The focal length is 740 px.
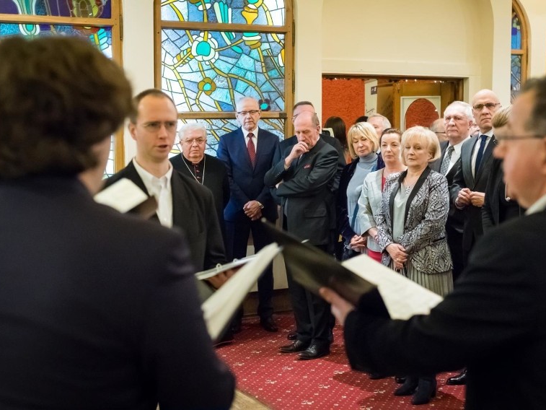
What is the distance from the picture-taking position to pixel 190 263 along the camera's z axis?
1161 millimetres

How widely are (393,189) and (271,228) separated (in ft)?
9.06

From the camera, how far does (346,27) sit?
708 cm

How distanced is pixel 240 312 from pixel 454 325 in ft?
14.9

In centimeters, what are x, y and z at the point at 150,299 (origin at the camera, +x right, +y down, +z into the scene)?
(-18, 14, 108)

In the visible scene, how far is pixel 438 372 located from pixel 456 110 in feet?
12.7

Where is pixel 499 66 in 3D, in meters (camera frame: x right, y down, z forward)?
(2.24, -1.37, 7.29)

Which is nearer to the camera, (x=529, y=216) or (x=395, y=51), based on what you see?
(x=529, y=216)

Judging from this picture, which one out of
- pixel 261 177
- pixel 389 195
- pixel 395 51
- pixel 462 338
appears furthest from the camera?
pixel 395 51

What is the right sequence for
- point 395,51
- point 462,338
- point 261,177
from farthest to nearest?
point 395,51 → point 261,177 → point 462,338

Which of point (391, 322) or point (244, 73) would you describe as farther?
point (244, 73)

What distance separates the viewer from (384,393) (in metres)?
4.19

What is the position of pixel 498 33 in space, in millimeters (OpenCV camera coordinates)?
(2213, -1685, 7263)

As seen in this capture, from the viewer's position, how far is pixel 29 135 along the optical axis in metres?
1.10

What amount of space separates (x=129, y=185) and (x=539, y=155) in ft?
3.62

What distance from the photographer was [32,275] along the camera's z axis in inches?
42.5

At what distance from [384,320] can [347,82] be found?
26.1ft

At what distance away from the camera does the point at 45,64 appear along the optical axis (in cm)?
110

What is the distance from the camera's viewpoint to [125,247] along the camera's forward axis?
3.58ft

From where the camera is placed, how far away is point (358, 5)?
7.13 meters

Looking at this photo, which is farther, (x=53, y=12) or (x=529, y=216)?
(x=53, y=12)

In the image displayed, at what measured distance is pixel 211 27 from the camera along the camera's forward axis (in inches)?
248

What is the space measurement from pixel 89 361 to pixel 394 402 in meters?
3.20
